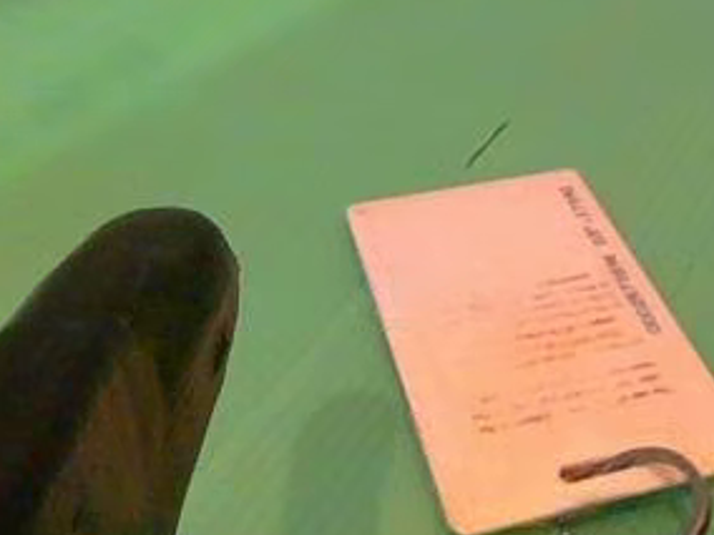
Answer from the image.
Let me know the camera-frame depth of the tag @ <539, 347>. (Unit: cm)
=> About 18.6 cm.
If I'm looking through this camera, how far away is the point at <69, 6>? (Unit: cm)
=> About 31.3 cm.
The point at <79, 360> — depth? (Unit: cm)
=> That's 7.2 cm.
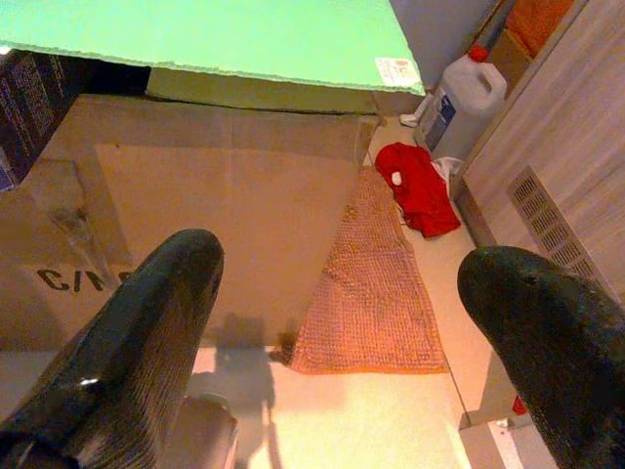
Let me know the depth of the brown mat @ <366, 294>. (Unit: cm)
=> About 76.1 cm.
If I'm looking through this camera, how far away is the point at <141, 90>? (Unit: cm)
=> About 24.8 cm.
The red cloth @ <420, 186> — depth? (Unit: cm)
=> That's 89.6 cm.
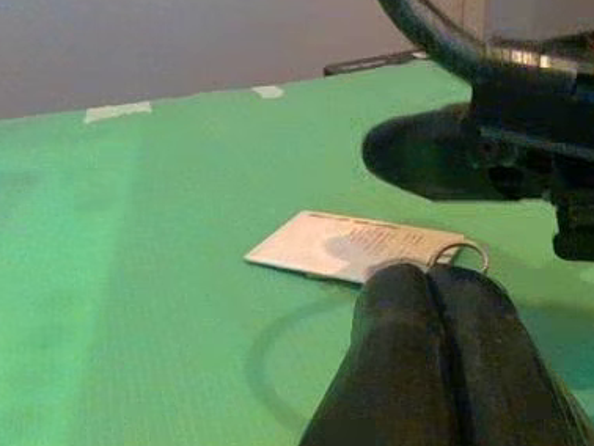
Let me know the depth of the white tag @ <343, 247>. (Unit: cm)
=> About 28.6 cm.
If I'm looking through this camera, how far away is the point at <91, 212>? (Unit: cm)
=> About 34.1 cm.
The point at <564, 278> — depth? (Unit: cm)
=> That's 26.0 cm.
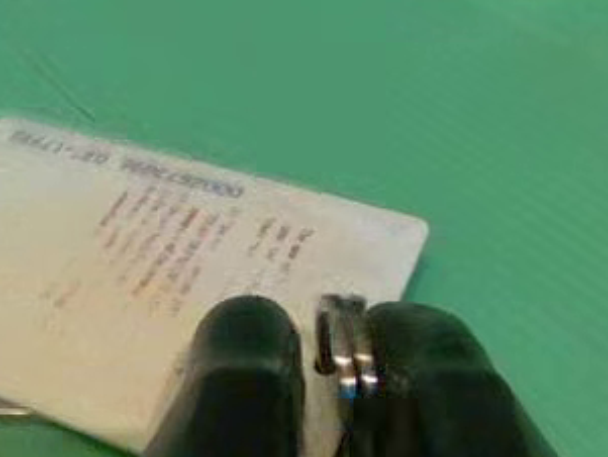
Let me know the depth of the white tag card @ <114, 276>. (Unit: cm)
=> About 13.7 cm.
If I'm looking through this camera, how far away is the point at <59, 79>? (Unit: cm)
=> About 18.6 cm.
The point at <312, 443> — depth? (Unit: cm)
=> That's 10.3 cm.
